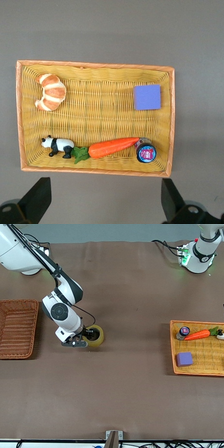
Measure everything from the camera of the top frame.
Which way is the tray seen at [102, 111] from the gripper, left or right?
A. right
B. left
B. left

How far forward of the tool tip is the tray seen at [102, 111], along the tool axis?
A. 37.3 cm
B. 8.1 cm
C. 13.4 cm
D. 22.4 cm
A. 37.3 cm

